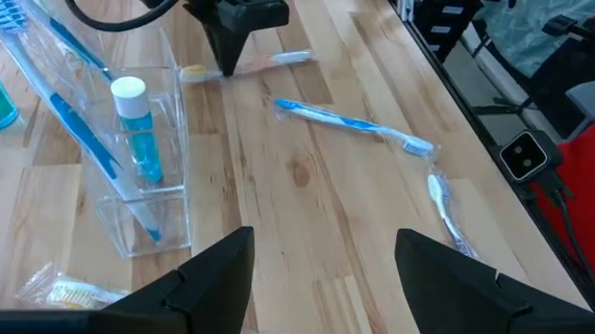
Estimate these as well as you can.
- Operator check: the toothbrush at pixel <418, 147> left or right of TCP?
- Right
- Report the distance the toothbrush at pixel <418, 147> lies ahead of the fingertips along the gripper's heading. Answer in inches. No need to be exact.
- About 11 inches
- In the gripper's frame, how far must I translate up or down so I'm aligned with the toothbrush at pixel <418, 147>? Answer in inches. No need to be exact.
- Down: 1 inch
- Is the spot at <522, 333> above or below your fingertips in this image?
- Below
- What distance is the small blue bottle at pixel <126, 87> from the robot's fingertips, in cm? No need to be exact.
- About 20 centimetres
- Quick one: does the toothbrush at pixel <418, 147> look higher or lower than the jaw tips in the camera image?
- Higher
